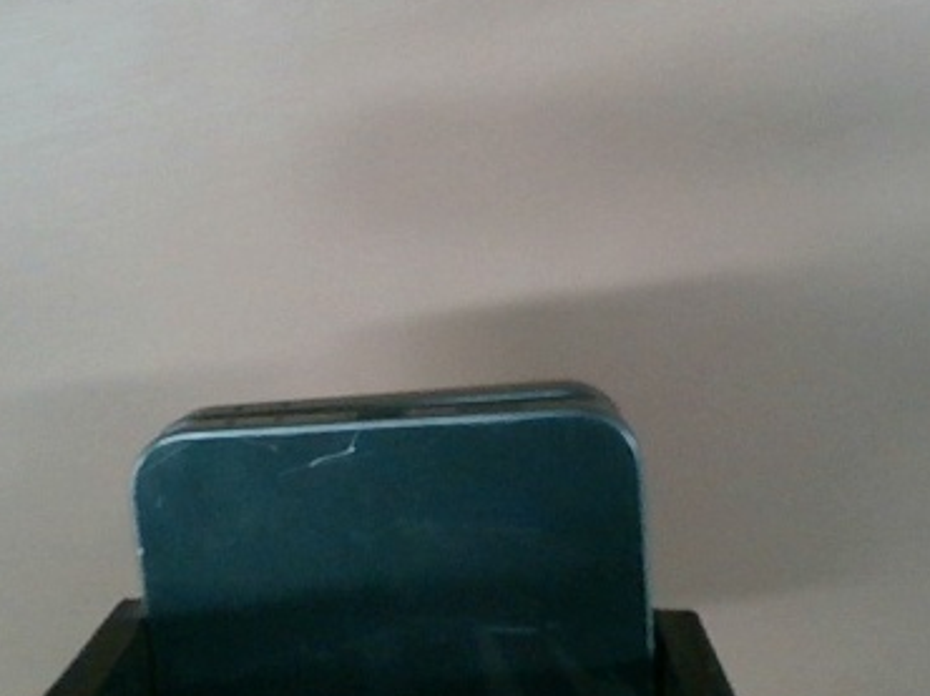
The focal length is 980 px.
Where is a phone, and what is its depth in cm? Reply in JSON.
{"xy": [400, 619], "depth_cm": 13.9}
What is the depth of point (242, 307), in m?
0.241
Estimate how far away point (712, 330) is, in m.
0.246
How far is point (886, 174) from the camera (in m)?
0.239
